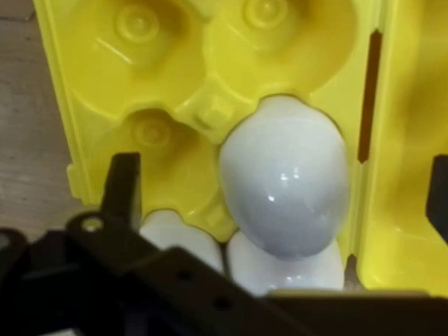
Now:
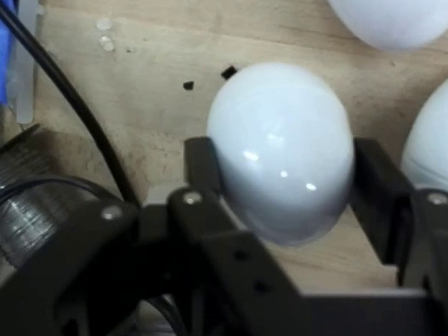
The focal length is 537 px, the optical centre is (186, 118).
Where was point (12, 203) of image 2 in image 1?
out of view
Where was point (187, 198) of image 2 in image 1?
on the gripper
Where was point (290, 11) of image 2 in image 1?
out of view
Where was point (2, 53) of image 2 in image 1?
out of view
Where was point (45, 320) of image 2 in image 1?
on the gripper
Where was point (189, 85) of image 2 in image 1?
out of view
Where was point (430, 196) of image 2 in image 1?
on the gripper
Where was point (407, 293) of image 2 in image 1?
on the gripper
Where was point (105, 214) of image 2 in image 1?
on the gripper
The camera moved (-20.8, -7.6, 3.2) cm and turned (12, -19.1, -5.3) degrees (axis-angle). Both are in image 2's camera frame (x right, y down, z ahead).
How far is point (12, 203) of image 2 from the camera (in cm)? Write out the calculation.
Same point in image 1: out of view, so can't triangulate
Estimated depth ≈ 21.7 cm
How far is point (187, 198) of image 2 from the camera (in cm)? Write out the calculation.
Same point in image 1: it moves with the camera, so can't triangulate
Estimated depth ≈ 12.5 cm
